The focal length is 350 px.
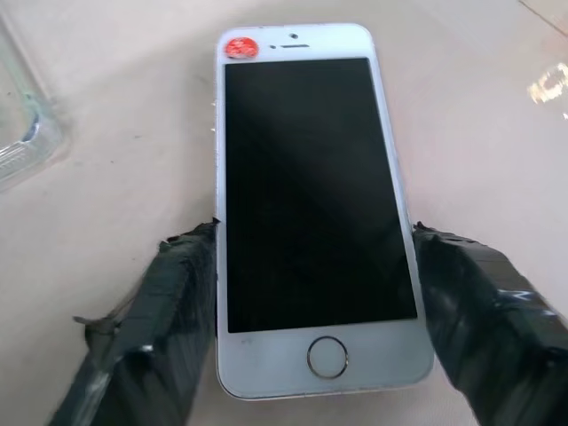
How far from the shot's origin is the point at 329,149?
106 millimetres

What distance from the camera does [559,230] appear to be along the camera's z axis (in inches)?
4.28

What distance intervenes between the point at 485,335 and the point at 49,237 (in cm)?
11.8

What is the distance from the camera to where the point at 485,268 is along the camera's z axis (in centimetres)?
6.8

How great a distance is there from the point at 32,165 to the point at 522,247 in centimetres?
15.8

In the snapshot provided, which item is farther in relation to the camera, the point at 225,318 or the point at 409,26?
the point at 409,26

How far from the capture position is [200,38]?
13.5 centimetres

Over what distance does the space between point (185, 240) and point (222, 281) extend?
0.015 m

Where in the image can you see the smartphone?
(311, 195)

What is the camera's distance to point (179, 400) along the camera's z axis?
0.222 feet

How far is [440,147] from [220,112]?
76 mm

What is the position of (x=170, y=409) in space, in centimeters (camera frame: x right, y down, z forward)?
(-2.0, 3.7, 6.5)

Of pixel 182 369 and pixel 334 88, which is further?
pixel 334 88

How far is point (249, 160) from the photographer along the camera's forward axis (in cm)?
10.4

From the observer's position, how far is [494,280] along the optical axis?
6.5 centimetres

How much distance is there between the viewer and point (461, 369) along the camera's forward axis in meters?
0.074

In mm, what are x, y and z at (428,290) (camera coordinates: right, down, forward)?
(38, 20, 89)
